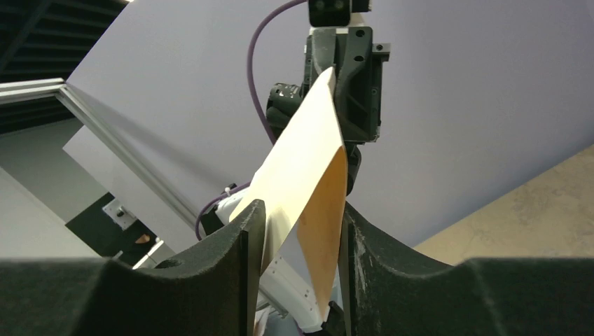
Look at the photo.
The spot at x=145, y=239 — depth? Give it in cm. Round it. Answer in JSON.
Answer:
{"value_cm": 126}
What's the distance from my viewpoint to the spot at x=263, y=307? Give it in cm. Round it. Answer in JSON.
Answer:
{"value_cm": 106}
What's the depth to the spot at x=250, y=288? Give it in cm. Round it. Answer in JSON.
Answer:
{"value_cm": 13}
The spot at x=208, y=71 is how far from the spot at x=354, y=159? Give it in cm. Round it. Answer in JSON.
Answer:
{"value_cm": 51}
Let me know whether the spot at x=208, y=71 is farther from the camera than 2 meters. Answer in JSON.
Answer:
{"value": false}
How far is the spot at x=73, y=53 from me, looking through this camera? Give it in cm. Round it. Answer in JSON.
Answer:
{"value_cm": 244}
